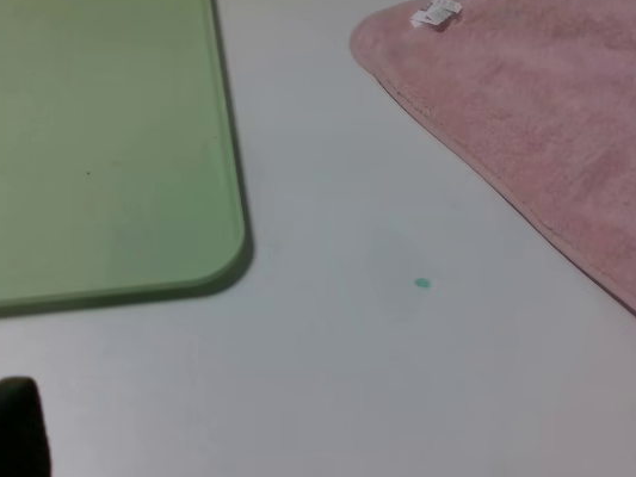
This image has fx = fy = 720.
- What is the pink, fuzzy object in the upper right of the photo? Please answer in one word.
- Towel
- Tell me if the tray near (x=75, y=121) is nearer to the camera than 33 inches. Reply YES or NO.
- YES
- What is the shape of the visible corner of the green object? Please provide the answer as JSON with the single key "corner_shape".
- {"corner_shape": "rounded"}
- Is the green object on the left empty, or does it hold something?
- The visible part of the green object is empty, apart from a tiny dark speck.
